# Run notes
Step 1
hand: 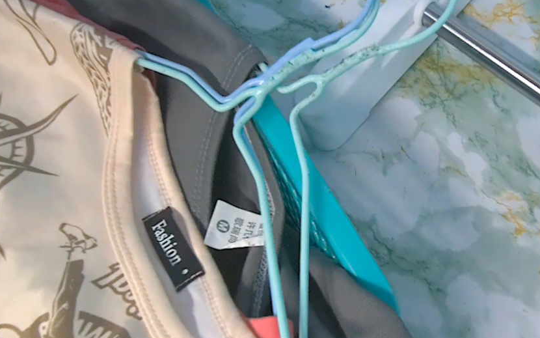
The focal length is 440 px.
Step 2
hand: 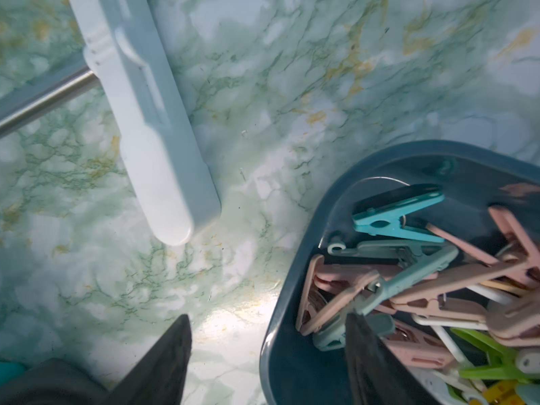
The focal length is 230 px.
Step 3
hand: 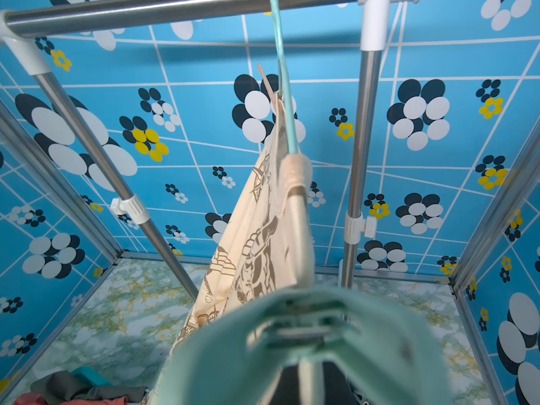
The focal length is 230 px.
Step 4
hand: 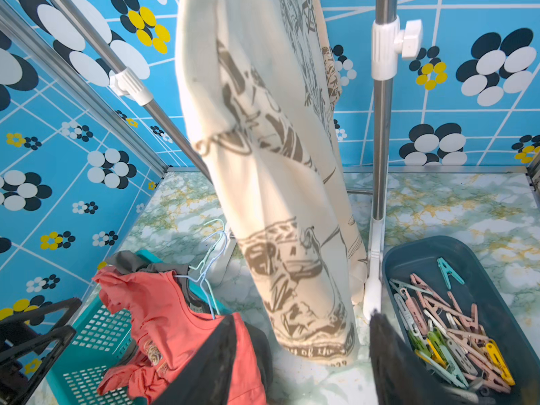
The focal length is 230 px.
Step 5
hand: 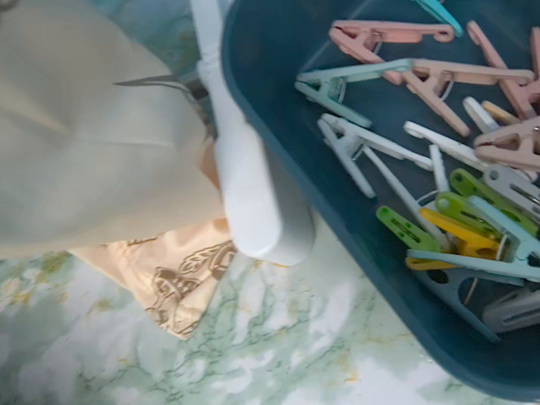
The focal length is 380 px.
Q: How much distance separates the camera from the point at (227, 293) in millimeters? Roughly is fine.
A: Roughly 262 mm from the viewpoint.
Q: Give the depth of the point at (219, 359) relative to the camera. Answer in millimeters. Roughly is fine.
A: It's about 254 mm away.
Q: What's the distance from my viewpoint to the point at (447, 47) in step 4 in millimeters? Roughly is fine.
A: Somewhere near 367 mm.
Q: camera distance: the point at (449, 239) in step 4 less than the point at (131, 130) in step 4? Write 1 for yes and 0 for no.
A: 1
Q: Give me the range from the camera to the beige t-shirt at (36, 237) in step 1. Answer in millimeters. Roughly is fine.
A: I'd estimate 240 mm.
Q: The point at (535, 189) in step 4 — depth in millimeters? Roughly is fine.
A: Its depth is about 448 mm.
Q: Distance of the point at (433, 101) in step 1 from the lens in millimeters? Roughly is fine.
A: About 328 mm from the camera.
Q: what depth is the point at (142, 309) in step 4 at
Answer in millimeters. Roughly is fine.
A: Somewhere near 506 mm.
